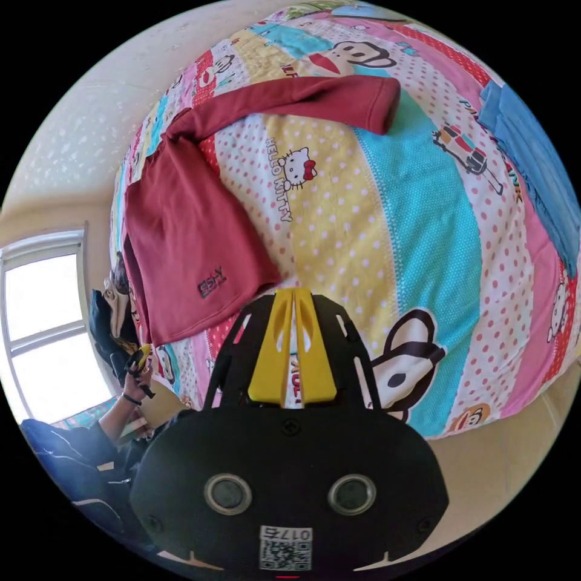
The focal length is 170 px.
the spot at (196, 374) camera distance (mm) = 350
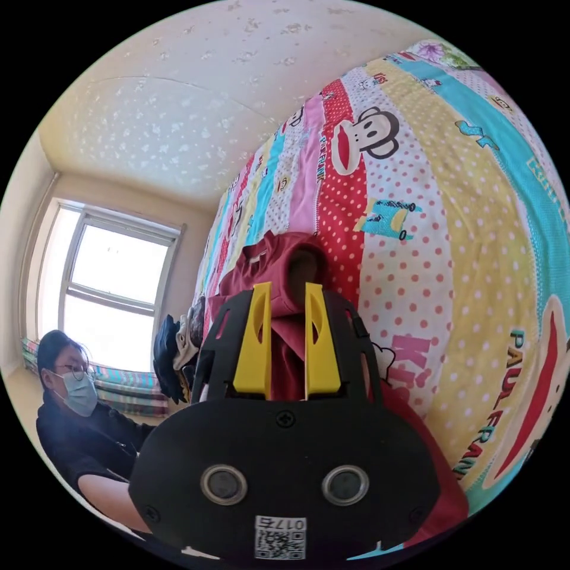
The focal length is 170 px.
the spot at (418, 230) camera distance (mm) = 146
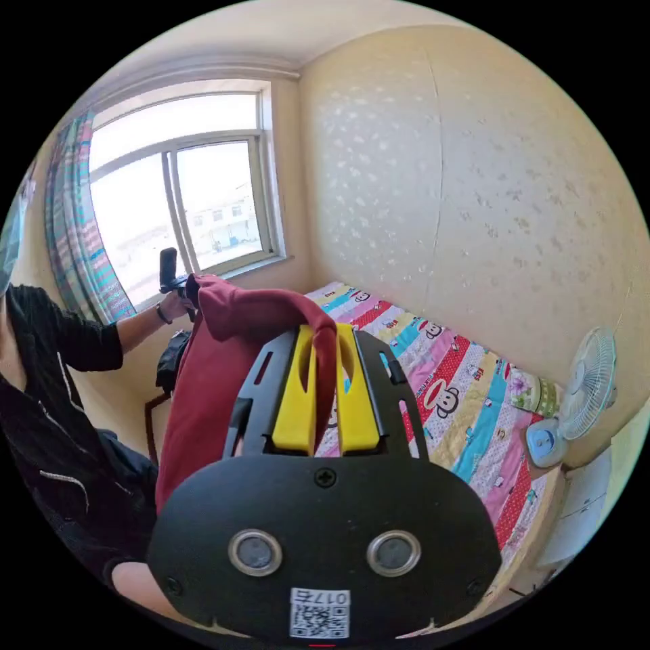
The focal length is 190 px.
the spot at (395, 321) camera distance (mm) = 1299
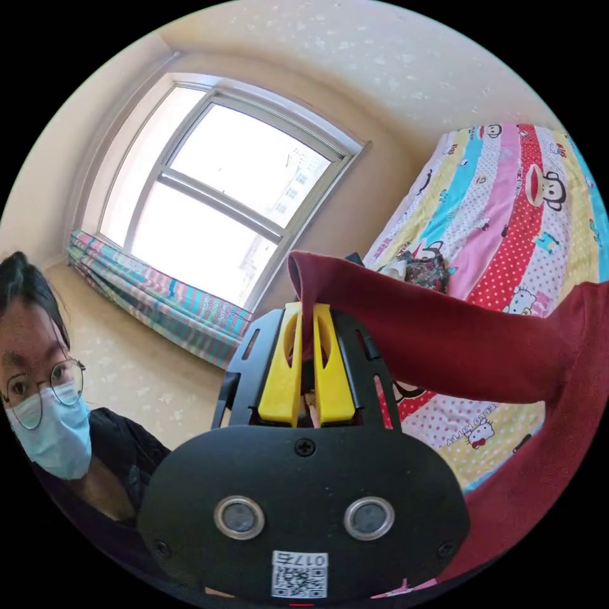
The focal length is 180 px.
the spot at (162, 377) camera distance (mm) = 1020
